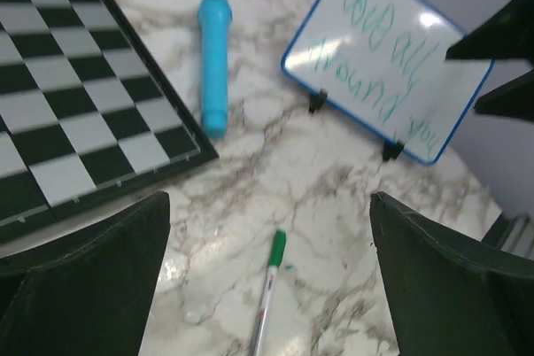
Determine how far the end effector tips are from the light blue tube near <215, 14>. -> 39 centimetres
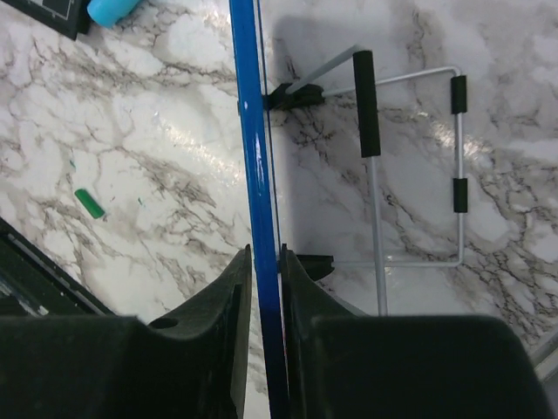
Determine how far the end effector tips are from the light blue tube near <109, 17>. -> 31 centimetres
